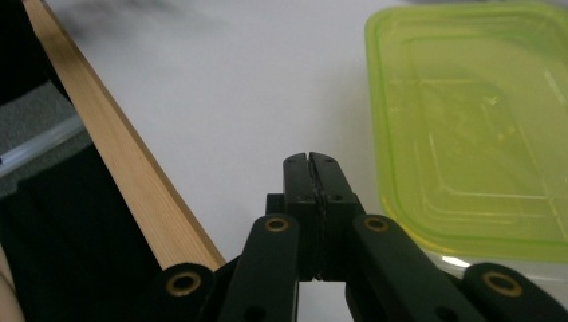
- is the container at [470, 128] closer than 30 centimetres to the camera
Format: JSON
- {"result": true}
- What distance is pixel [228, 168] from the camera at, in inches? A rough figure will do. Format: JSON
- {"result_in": 8}
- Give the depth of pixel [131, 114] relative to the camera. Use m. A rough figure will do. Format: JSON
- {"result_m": 0.23}
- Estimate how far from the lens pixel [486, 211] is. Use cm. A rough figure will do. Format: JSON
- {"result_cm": 16}
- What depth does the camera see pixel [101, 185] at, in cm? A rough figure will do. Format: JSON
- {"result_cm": 33}
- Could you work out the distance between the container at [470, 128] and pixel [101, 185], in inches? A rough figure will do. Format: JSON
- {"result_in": 14}
